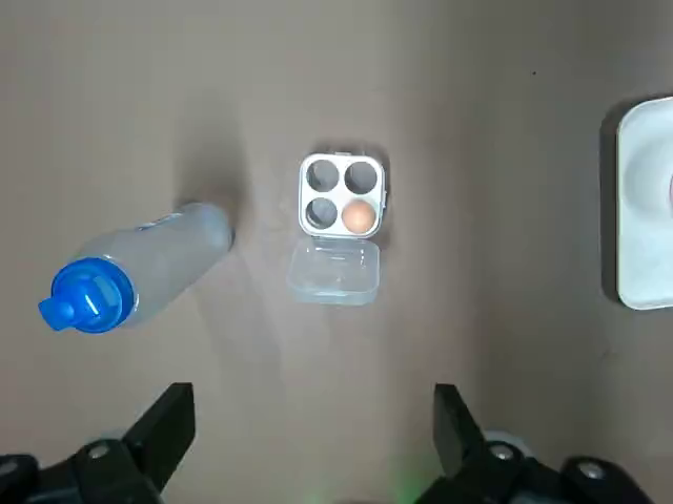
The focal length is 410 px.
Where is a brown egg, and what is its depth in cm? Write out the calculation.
Pixel: (359, 215)
Opposite edges: (347, 205), (371, 229)
Apparent size = √((371 − 347)² + (229 − 205)²) = 34 px
Real size ≈ 4.1 cm
Depth = focal length × real size / apparent size = 410 × 4.1 / 34 = 49.4 cm
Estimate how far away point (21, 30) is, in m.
0.511
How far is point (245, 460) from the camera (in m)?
0.651
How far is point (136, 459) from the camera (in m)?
0.105
